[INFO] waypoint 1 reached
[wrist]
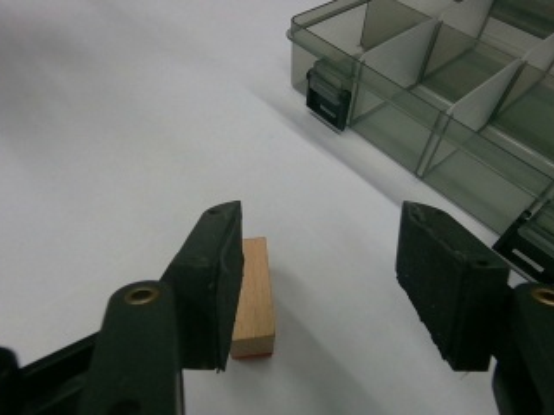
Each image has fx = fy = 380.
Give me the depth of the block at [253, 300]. 120 mm
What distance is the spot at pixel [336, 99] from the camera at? 184 mm
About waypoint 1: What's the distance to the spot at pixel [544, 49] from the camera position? 189 mm
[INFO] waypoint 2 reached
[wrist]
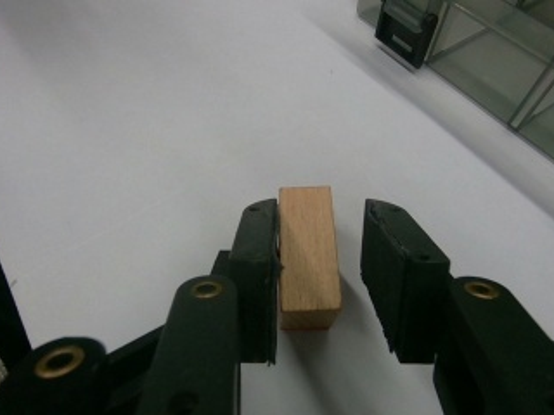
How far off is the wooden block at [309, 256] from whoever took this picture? 83 mm
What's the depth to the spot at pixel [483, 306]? 61 mm
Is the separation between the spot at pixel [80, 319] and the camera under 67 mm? No
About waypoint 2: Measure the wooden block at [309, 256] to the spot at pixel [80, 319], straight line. 78 mm
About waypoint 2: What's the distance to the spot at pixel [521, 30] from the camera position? 121 mm
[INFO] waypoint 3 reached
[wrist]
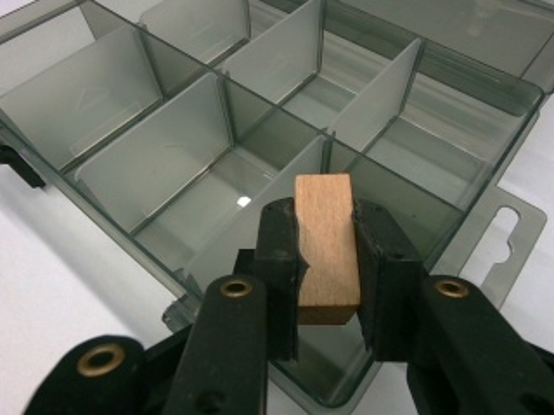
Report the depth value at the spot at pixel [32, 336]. 132 mm
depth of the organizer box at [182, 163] 149 mm
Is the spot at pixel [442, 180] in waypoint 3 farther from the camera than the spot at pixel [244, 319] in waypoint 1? Yes
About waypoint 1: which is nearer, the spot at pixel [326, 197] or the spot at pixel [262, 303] The spot at pixel [262, 303]
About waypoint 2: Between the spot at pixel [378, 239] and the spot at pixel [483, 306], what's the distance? 28 mm
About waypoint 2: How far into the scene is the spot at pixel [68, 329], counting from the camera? 115 mm
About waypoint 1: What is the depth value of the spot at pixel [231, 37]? 261 mm
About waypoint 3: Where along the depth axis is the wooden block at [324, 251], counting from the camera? 82 mm
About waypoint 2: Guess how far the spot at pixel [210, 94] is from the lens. 163 mm
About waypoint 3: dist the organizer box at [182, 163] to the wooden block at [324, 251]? 86 mm
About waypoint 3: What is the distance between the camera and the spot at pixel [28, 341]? 131 mm
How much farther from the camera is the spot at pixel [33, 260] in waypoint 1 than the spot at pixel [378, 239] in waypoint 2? 73 mm
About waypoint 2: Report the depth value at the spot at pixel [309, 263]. 83 mm
